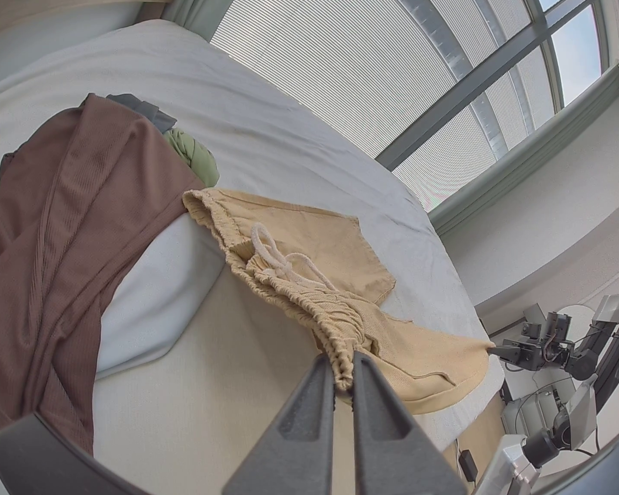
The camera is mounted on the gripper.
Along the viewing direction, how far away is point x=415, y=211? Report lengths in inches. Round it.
51
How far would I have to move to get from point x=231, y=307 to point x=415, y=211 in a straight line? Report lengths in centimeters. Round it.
129
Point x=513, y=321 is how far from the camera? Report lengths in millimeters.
1679
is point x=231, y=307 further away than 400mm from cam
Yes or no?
no
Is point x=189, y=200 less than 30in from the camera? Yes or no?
yes
